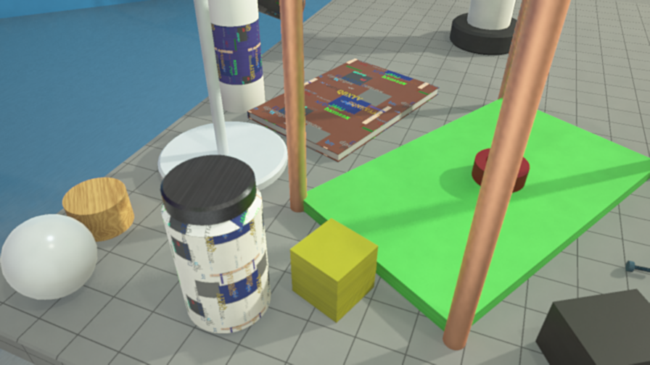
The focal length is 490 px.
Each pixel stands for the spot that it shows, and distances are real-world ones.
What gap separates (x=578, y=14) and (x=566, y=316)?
2.701 ft

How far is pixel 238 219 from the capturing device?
0.308 m

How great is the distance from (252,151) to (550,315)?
336 millimetres

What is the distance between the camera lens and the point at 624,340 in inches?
12.24

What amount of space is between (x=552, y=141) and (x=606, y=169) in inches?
2.61

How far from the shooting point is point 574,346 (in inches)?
12.49

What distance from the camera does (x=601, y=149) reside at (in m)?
0.544

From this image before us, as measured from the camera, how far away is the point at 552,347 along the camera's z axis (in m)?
0.342

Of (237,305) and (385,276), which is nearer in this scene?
(237,305)

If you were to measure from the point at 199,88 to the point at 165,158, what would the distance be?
2027 millimetres

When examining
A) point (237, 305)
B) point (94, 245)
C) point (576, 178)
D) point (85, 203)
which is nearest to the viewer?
point (237, 305)

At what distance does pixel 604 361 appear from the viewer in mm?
299

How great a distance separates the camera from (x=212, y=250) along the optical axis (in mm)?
308

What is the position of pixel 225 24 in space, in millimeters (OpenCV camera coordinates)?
(-116, -184, 566)

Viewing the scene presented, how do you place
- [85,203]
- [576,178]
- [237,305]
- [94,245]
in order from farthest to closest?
[576,178]
[85,203]
[94,245]
[237,305]

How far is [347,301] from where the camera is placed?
37.5 cm

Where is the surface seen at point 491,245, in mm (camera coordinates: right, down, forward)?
(100, 38, 292)

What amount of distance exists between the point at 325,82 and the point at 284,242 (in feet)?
1.019

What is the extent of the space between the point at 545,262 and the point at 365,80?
0.370m

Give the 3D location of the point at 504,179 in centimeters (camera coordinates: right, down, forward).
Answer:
(9.6, -0.2, 26.1)

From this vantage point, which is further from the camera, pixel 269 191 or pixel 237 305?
pixel 269 191

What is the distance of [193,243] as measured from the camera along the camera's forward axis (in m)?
0.305

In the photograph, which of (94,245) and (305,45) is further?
(305,45)
